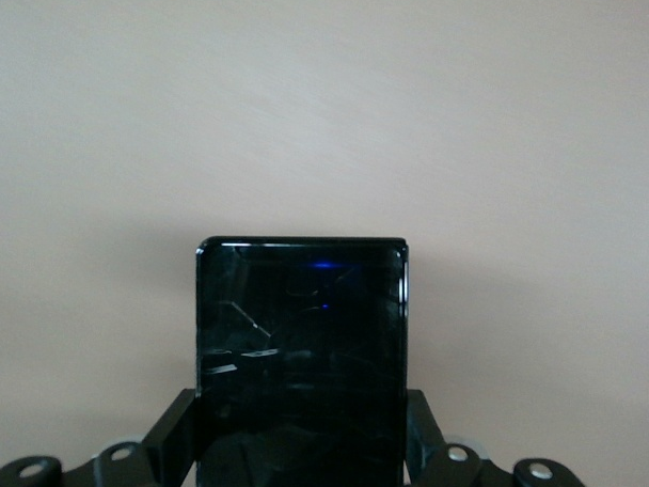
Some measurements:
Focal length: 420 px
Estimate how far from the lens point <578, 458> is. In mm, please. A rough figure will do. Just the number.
234

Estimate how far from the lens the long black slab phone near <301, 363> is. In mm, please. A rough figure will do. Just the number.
131

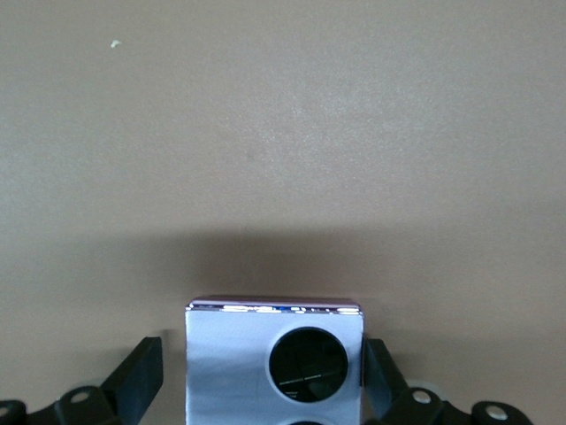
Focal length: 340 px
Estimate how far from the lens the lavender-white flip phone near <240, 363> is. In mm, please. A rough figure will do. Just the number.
137

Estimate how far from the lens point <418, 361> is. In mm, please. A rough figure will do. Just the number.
152

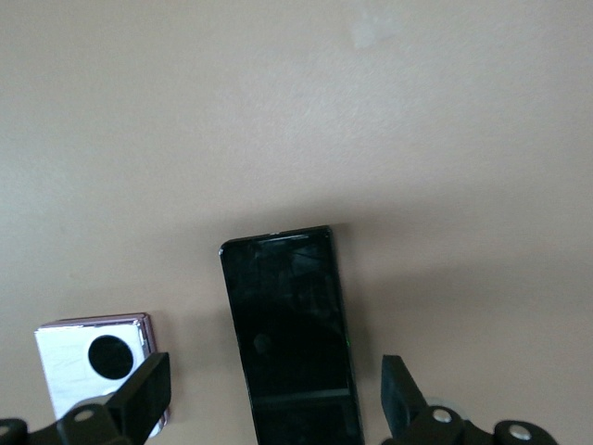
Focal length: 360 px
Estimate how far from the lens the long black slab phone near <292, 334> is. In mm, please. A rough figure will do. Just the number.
222

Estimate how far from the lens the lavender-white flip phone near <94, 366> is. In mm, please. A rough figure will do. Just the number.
240

